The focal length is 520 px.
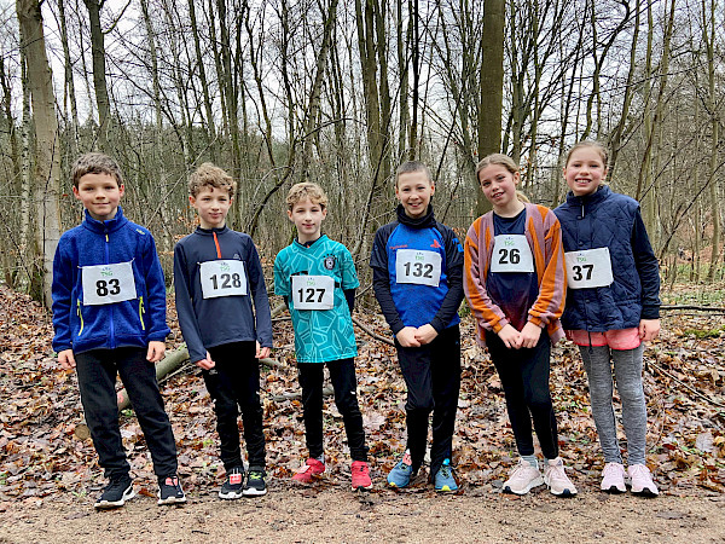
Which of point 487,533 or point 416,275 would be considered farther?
point 416,275

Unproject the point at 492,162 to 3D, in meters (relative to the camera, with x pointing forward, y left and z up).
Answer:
(3.12, -0.78, 0.65)

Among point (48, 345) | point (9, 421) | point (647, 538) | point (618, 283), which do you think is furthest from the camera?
point (48, 345)

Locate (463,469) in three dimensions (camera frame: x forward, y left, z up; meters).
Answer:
(3.73, -0.72, -1.41)

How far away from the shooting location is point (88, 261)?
3.06 m

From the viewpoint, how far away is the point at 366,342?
23.3 ft

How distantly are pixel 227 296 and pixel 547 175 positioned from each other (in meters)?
8.99

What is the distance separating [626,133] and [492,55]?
98.9 inches

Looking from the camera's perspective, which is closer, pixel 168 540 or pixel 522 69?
pixel 168 540

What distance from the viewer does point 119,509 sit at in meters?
3.06

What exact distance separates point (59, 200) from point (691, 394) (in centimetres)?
959

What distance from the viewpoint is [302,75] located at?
10.9 m

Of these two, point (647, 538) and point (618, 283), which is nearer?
point (647, 538)

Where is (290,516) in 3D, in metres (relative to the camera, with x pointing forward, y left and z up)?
(2.92, 0.40, -1.37)

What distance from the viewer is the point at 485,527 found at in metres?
2.71

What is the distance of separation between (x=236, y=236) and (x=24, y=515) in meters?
2.05

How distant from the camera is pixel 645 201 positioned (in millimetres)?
15633

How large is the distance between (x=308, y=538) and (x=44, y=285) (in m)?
9.16

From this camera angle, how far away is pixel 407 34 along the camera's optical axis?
8281 millimetres

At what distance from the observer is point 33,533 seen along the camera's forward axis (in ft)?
9.07

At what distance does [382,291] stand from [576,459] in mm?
1934

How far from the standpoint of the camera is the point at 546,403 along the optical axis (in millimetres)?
3057

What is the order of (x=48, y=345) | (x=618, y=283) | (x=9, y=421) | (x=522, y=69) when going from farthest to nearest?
(x=522, y=69), (x=48, y=345), (x=9, y=421), (x=618, y=283)
